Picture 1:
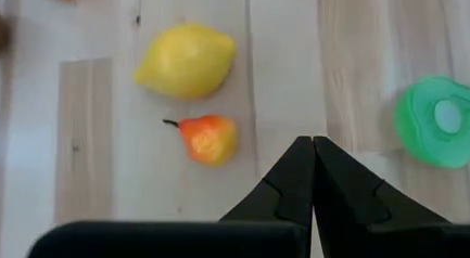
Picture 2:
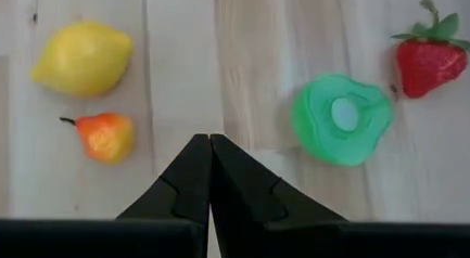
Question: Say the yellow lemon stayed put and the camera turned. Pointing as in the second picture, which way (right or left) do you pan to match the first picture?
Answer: Left

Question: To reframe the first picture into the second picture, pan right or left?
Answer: Right

